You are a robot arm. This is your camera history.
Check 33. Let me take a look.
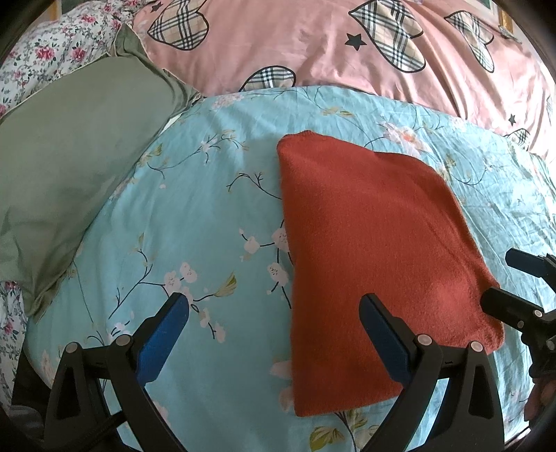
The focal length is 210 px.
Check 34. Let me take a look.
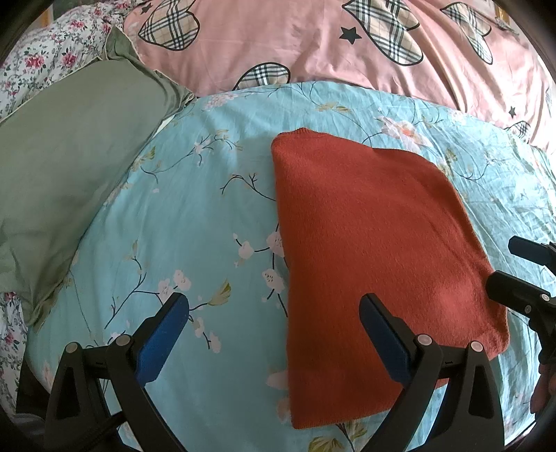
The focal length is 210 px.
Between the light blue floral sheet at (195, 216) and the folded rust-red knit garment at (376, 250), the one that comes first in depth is the folded rust-red knit garment.
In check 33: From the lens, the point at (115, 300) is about 195 mm away.
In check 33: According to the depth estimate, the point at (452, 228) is 181 mm from the camera.
